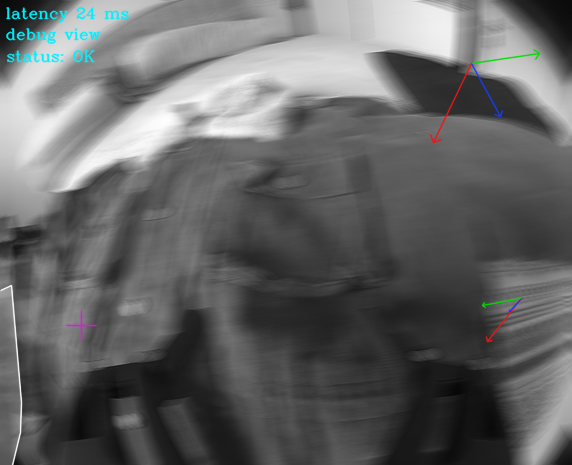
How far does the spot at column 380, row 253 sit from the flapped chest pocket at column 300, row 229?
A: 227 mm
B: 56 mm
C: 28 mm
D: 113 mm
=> B
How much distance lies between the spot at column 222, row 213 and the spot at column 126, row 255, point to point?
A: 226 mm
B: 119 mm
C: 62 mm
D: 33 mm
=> B
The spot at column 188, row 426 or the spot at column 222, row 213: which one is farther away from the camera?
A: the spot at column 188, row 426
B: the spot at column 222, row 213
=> B
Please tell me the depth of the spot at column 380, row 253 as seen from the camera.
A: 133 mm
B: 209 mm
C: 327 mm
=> A
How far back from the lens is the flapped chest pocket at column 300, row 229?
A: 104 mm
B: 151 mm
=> B
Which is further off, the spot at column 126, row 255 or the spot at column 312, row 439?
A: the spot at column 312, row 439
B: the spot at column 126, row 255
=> B
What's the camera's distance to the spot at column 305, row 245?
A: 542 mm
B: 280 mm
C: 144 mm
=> C
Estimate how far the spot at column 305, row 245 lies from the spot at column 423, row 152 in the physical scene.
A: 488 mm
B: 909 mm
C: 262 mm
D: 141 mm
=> D
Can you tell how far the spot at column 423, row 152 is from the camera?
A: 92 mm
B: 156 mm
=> B
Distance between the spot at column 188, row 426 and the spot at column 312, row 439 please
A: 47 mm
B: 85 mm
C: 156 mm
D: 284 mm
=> B
